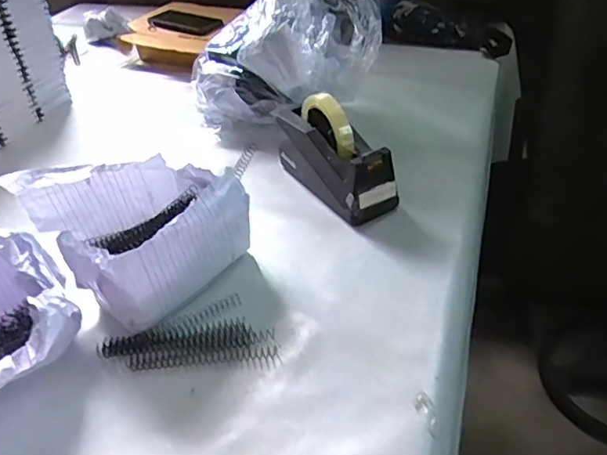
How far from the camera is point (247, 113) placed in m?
0.911

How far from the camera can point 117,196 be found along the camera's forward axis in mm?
662

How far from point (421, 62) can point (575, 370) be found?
102.0 centimetres

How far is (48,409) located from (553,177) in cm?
130.0

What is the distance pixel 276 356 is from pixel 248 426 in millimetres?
80

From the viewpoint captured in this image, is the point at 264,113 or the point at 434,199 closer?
the point at 434,199

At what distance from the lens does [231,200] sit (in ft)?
1.974

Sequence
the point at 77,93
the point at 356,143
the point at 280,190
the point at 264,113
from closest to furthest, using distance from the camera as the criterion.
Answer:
the point at 356,143, the point at 280,190, the point at 264,113, the point at 77,93

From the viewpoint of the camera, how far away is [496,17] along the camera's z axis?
1318mm

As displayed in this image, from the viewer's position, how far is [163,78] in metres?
1.161

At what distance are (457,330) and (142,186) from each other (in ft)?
1.356

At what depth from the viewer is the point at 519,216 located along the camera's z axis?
1503 mm

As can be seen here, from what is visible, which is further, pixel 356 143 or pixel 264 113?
pixel 264 113

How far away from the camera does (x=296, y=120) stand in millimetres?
764

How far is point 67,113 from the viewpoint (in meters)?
1.088

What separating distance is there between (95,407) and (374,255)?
34.4 cm

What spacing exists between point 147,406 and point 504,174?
1.229m

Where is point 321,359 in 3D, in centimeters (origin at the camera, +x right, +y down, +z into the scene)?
(1.8, 13.3, 54.5)

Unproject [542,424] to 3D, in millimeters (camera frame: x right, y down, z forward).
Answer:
(619, 509, 1380)

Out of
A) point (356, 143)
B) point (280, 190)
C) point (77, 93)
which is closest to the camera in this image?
point (356, 143)

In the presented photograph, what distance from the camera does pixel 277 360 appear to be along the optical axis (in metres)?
0.545

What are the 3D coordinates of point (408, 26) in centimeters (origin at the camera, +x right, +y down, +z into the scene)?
(24.0, -46.1, 121.6)

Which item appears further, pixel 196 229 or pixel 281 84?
pixel 281 84
